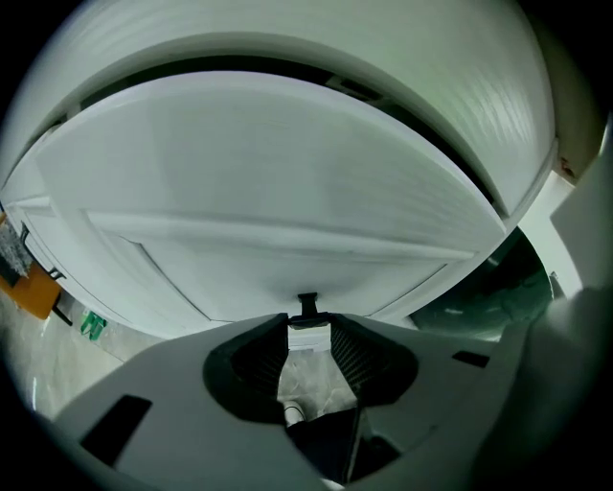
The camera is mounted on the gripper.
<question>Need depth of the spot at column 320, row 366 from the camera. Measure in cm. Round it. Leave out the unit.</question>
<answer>46</answer>
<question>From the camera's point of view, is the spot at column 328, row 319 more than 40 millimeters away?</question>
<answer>Yes.</answer>
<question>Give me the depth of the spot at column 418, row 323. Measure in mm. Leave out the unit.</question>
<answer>611</answer>
